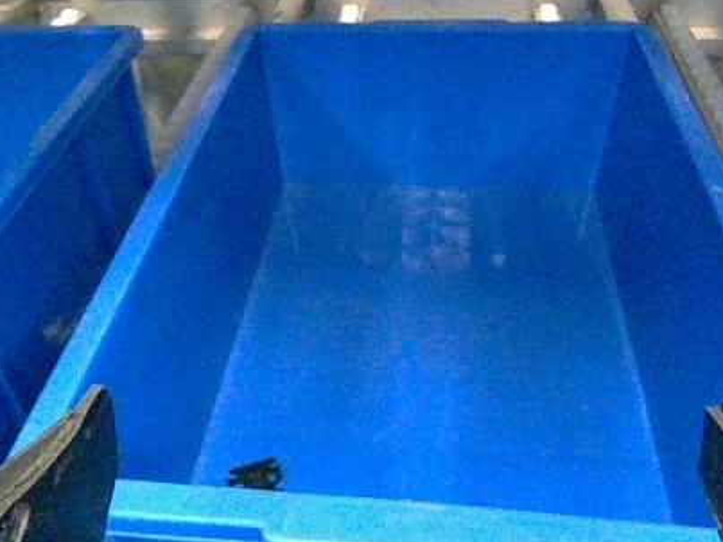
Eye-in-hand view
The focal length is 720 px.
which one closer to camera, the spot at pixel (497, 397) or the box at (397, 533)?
The box at (397, 533).
